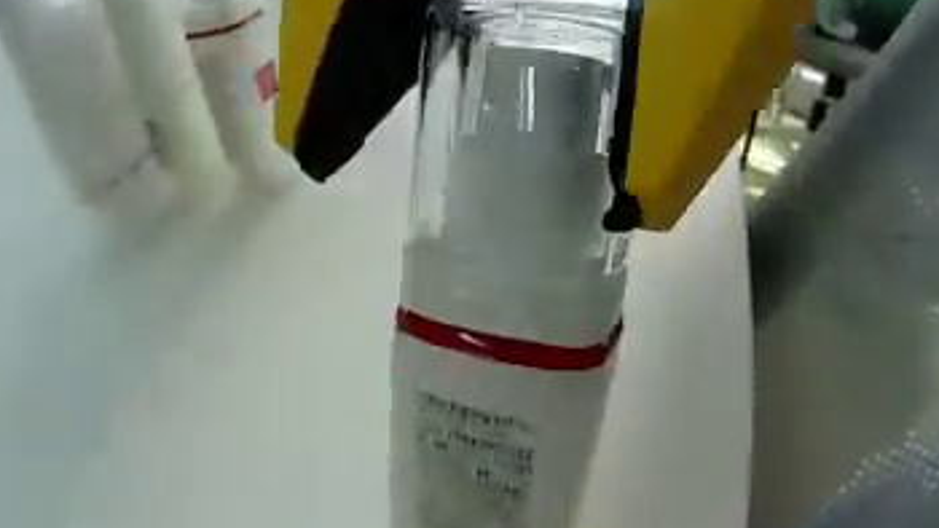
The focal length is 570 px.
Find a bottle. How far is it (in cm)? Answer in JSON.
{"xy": [513, 269], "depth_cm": 6.7}
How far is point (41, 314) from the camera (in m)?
0.199
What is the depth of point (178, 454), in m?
0.154
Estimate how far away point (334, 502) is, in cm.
14.3
